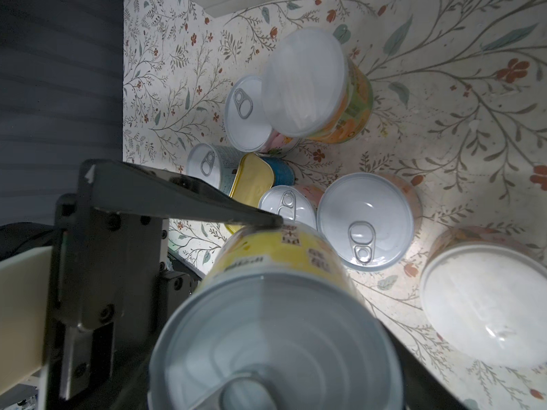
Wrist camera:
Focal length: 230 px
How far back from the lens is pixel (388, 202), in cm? About 17.0 cm.
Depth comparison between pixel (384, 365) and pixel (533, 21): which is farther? That's pixel (533, 21).
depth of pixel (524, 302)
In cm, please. 12.3 cm from the camera.
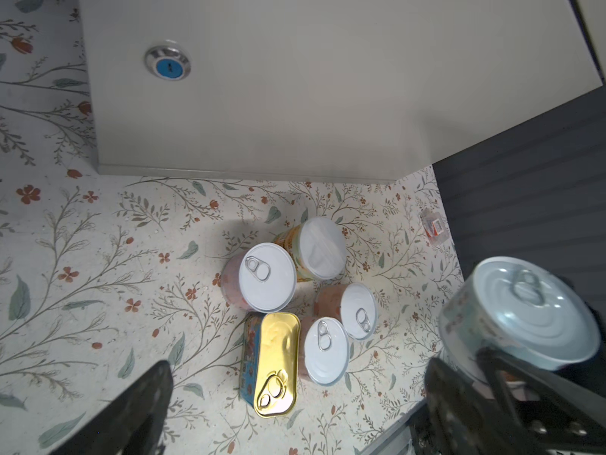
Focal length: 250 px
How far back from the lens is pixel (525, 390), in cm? About 19.2 cm.
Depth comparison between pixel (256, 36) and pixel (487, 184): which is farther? That's pixel (487, 184).
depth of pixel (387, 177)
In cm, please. 53.9 cm from the camera.
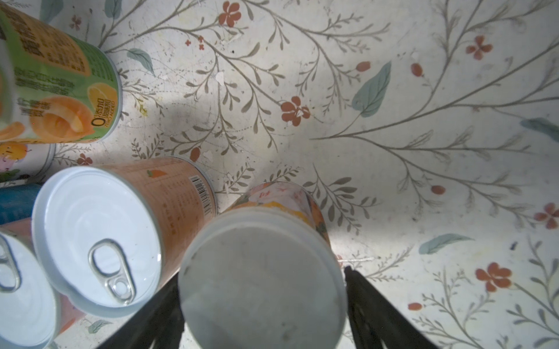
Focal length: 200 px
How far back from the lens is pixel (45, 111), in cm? About 11.2 cm.
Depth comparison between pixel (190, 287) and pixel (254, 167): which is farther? That's pixel (254, 167).
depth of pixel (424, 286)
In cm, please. 13.3 cm from the camera.
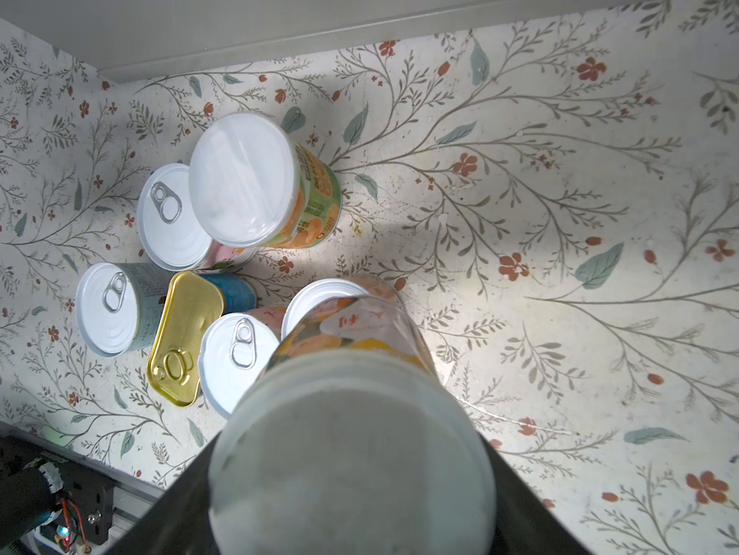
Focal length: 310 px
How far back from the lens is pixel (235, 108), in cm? About 27.5 cm.
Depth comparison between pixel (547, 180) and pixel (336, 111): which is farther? That's pixel (336, 111).
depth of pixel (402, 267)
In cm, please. 24.4 cm from the camera.
